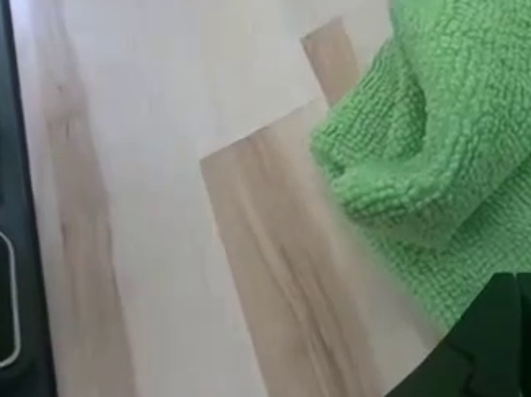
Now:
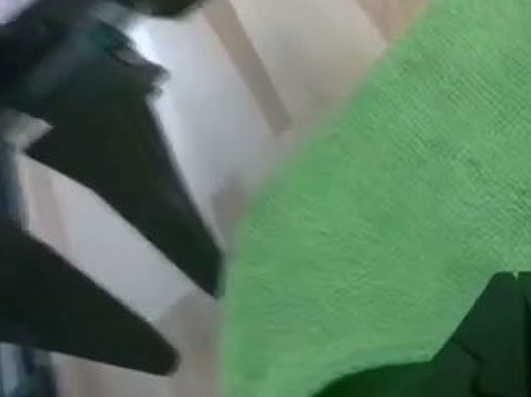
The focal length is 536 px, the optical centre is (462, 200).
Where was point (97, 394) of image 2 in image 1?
[103, 238]
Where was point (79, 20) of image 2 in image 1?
out of view
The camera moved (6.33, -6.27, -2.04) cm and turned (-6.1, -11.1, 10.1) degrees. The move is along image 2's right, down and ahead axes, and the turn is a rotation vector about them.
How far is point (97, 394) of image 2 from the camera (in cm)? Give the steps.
In image 1: (103, 238)
Lens distortion: too large to triangulate
Depth ≈ 19.6 cm
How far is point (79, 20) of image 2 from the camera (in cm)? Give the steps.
In image 1: out of view, so can't triangulate
Depth ≈ 13.0 cm
